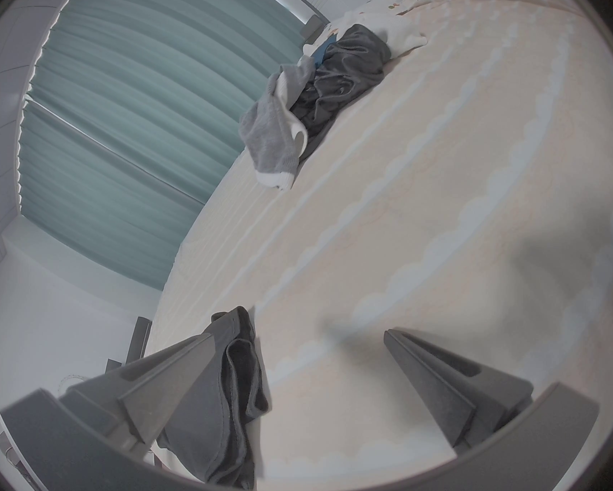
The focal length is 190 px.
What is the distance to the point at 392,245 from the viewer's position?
118mm

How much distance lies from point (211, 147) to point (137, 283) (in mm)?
2134

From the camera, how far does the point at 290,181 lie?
10.57 inches

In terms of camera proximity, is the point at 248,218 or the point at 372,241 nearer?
the point at 372,241

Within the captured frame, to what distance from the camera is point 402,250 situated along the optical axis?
112 millimetres

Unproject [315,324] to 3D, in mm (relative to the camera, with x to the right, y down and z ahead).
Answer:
(7, 59, 133)

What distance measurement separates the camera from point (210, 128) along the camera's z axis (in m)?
1.20

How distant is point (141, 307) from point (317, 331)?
283.1cm

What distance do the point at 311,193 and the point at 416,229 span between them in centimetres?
13.6

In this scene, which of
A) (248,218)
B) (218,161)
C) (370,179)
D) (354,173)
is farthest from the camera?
(218,161)

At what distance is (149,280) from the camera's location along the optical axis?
199.4cm

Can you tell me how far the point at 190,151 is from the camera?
126.6 centimetres

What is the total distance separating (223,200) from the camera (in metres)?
0.69

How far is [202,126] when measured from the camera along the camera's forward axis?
1.17m

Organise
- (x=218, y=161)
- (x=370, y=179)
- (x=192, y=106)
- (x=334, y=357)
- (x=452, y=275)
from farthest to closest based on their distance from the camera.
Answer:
(x=218, y=161) > (x=192, y=106) > (x=370, y=179) > (x=334, y=357) > (x=452, y=275)

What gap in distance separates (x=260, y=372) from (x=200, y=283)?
1.120ft

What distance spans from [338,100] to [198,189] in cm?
164.7

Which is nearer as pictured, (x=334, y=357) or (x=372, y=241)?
(x=334, y=357)

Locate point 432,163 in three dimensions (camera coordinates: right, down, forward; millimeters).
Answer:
(95, -61, 118)

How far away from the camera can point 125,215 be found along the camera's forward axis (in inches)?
54.67

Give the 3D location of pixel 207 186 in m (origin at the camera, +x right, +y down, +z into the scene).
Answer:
(-0.886, -0.537, 1.500)

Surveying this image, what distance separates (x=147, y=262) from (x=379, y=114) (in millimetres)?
2633

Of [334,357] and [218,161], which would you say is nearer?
[334,357]
